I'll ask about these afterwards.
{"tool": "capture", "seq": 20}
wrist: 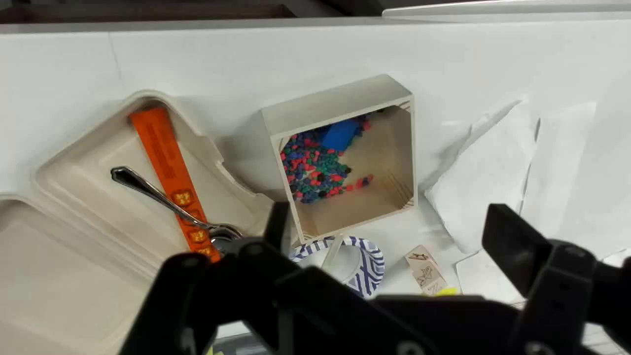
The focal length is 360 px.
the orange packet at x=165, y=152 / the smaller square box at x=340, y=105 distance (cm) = 17.1
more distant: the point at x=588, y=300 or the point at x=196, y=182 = point at x=196, y=182
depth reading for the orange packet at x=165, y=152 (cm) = 34.4
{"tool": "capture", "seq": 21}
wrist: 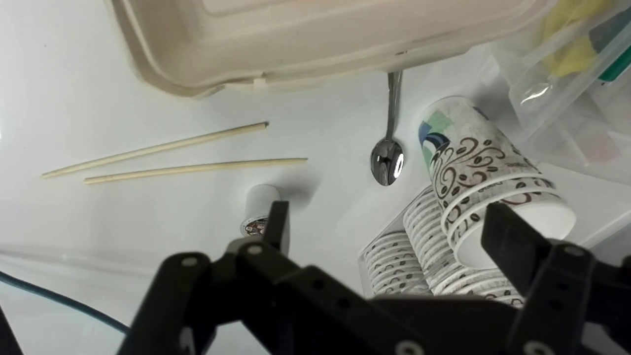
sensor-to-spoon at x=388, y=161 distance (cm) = 39.4
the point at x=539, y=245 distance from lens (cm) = 12.5
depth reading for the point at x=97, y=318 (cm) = 54.0
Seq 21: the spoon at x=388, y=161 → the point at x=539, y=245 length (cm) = 27.2
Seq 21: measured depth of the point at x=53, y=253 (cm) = 43.3
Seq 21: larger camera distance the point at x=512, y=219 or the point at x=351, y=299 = point at x=512, y=219
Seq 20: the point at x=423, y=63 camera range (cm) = 36.9
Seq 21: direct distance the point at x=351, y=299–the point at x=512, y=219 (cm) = 8.6
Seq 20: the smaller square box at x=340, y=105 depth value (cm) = 32.7
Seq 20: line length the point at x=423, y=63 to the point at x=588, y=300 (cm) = 32.1
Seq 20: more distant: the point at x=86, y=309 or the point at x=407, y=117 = point at x=86, y=309
